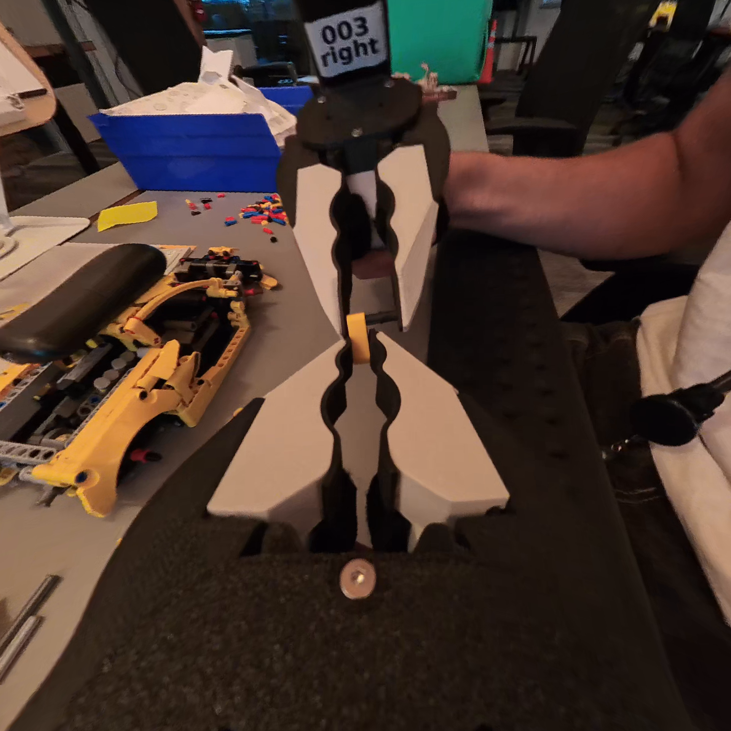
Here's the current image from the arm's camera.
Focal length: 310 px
Kindly provide the distance between the blue bin @ (190, 154) and the half-built yellow model @ (150, 364). Tell me briefly.
Somewhere around 44 centimetres.

If you measured from the camera, would the half-built yellow model @ (150, 364) or the blue bin @ (190, 154) be closer? Answer in a sentence.
The half-built yellow model is the nearer one.

What's the camera's distance to the black pin @ (382, 316)? Answer in a sentence.
The depth is 14 centimetres.

Point (218, 15) and point (426, 189): which is further from the camera? Answer in a sentence.
Point (218, 15) is deeper.

What is the Euclidean distance between the black pin @ (382, 316) and point (176, 37)? Tell me briefly.
170 centimetres or so.

What depth does the camera see point (176, 37) at? Answer in a sentence.
It's roughly 113 centimetres from the lens.

Camera distance of point (700, 304)? Answer in a sentence.
I'd estimate 21 centimetres.

Along the viewing direction, how far away is point (506, 35)? Tell me briefly.
Roughly 451 centimetres.

